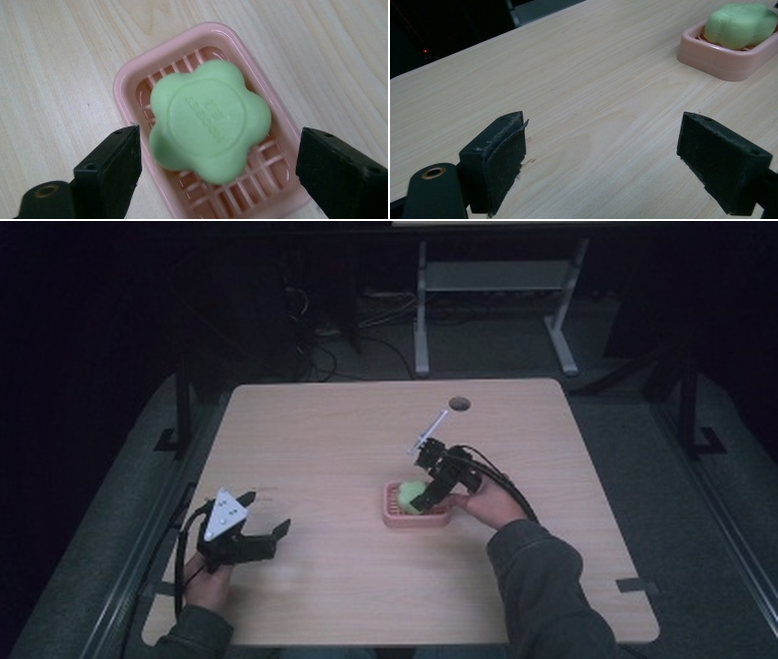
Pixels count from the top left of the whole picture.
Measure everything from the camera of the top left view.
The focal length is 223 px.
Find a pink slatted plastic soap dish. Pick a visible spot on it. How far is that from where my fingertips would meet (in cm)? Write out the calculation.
Where the fingertips would meet: at (214, 135), depth ≈ 11.2 cm
Pink slatted plastic soap dish: at (283, 126), depth ≈ 12.9 cm
Forward = object depth - fingertip depth = 12.9 - 11.2 = 1.7 cm
Right of the fingertips ≈ 4.1 cm
Down from the fingertips ≈ -0.4 cm
Straight-line distance = sqrt(forward^2 + right^2 + down^2) = sqrt(1.7^2 + 4.1^2 + (-0.4)^2) = 4.5 cm
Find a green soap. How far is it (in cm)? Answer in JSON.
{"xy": [209, 119], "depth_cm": 10.7}
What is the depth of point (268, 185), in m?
0.14
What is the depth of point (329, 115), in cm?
15.7
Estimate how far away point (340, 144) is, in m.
0.08
